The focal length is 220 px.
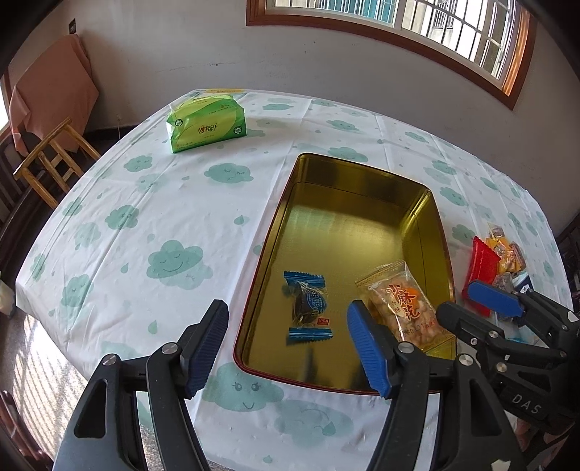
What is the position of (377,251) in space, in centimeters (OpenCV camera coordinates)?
(10.0, 0.5, 24.0)

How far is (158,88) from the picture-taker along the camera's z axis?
1.078 metres

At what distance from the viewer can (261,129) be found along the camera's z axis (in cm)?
37.3

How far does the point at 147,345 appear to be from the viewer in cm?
16.4

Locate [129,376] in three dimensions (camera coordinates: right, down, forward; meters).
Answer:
(-0.060, 0.049, 0.058)

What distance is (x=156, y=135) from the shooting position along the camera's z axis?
0.362m

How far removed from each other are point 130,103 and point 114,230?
1.802 meters

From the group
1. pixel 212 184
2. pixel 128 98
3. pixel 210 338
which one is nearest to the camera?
pixel 210 338

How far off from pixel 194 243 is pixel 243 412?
177 mm

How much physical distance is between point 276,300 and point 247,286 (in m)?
0.031

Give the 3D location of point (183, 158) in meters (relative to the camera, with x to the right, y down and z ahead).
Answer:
(-0.171, -0.142, 0.314)

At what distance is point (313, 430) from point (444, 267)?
0.635ft

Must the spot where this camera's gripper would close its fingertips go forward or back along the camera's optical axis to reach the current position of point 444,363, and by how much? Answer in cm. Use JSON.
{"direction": "back", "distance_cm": 6.6}

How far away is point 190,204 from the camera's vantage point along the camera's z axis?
260 mm

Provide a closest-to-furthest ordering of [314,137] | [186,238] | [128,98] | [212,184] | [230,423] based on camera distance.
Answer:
[230,423], [186,238], [212,184], [314,137], [128,98]

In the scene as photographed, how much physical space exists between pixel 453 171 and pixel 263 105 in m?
0.453

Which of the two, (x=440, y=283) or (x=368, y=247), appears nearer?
(x=440, y=283)

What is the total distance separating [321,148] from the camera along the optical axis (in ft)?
1.133

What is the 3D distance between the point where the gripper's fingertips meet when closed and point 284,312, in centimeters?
6.9

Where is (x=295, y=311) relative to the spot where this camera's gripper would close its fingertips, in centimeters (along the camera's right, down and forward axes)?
(0.6, 2.4, 6.3)

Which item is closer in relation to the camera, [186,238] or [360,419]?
[360,419]

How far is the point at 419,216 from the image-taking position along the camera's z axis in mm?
261

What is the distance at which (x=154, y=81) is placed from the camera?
103.0cm

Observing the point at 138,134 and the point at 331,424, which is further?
the point at 138,134

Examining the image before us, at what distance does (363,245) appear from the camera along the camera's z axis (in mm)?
243

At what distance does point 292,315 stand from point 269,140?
0.291m

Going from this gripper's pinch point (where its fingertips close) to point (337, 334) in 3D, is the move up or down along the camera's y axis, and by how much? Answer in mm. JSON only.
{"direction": "down", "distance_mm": 44}
